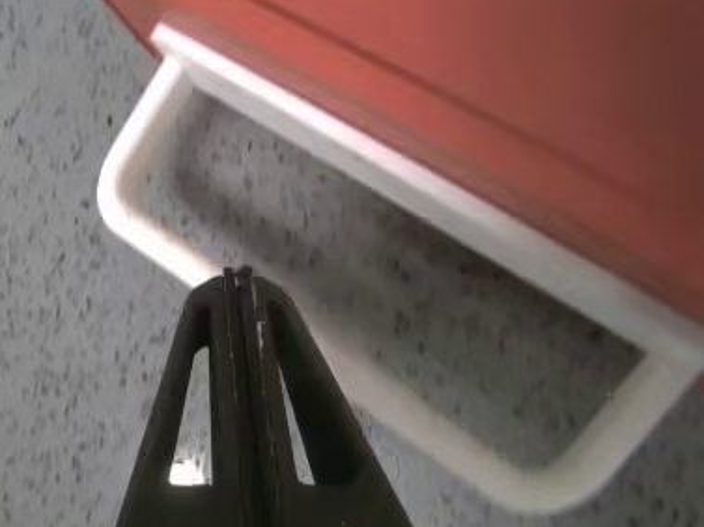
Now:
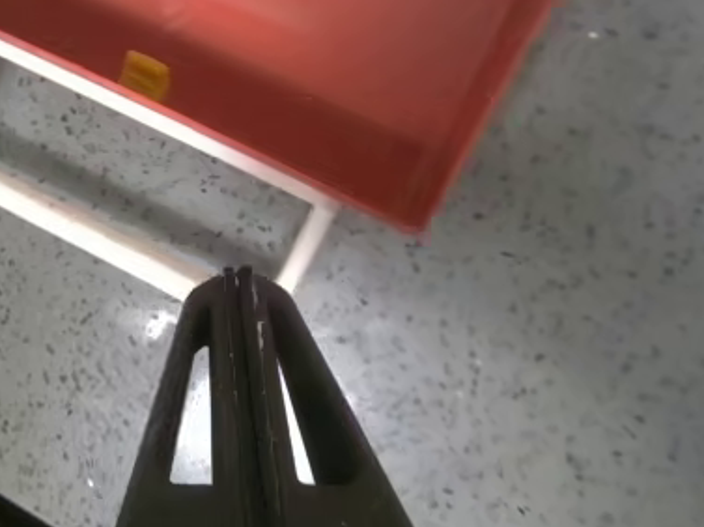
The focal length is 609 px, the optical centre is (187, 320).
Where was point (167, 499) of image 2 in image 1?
on the gripper
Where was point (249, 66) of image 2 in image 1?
out of view
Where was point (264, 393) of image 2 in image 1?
on the gripper
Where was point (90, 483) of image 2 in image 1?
out of view
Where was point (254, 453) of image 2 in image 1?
on the gripper
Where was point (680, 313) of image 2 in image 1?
out of view
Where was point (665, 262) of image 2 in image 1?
out of view
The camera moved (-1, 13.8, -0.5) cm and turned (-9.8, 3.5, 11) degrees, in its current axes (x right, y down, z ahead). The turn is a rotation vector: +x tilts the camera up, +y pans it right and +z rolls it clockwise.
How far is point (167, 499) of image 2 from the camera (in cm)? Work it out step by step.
In image 1: it moves with the camera, so can't triangulate
Depth ≈ 7.9 cm
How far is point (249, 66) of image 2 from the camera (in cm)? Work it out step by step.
In image 1: out of view, so can't triangulate
Depth ≈ 21.9 cm
